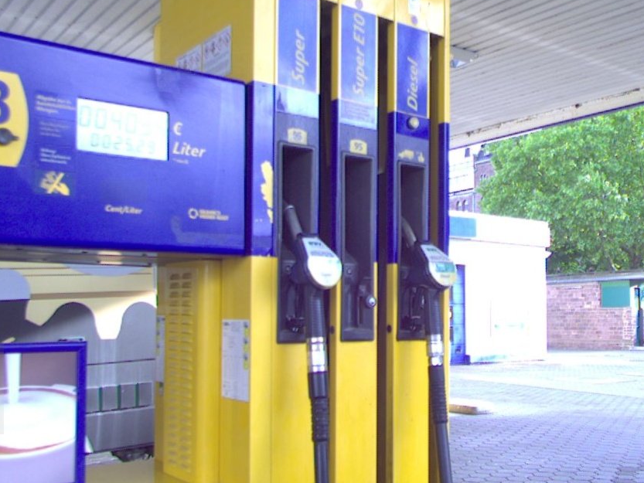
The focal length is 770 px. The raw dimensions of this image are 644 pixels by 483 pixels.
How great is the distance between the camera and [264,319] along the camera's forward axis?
22464mm

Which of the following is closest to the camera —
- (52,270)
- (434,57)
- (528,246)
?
(434,57)

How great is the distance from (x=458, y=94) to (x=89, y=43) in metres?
0.80

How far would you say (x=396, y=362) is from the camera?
1053 centimetres

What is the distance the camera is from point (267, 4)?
5.60 feet

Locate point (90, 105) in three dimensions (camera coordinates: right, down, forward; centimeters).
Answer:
(-37, -21, 129)

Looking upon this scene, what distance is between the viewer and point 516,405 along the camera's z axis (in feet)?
39.0

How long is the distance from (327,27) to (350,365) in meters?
9.36

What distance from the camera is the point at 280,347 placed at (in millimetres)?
20697

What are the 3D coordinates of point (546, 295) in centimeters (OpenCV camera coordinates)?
(752, 173, 2499)

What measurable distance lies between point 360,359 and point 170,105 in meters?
9.24

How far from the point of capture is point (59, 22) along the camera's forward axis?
1264 millimetres

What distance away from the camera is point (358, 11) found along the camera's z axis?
5.14ft

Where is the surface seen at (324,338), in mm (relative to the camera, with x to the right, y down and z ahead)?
(93, 2437, 20048)

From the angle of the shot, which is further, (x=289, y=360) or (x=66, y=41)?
(x=289, y=360)

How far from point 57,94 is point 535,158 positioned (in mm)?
40192

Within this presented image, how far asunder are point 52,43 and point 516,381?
16.8 metres

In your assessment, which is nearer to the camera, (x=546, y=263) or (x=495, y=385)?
(x=495, y=385)

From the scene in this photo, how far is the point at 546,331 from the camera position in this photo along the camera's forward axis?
24921 mm

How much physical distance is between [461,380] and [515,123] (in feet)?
21.1

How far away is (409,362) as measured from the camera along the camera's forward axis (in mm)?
10676

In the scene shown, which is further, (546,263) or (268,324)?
(546,263)

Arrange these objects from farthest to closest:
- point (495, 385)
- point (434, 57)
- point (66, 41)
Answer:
1. point (495, 385)
2. point (434, 57)
3. point (66, 41)
